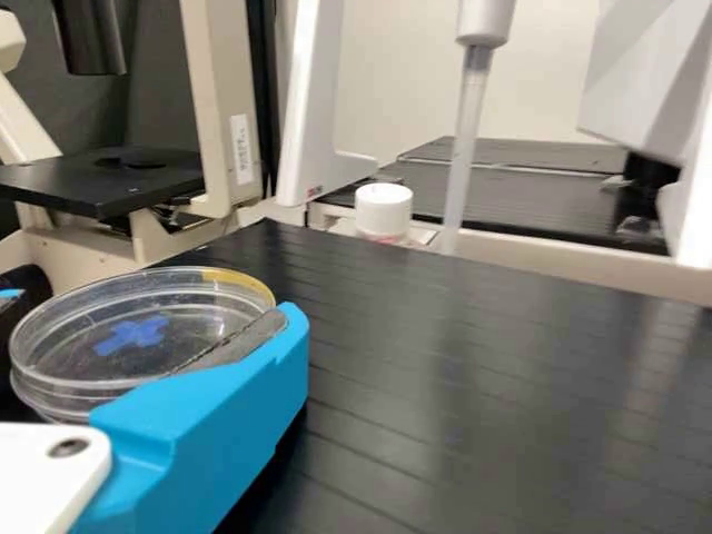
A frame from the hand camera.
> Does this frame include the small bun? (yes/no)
No
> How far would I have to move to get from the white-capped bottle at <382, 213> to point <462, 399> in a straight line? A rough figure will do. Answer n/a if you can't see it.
Estimated: 184 mm.
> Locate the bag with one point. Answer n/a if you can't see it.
n/a
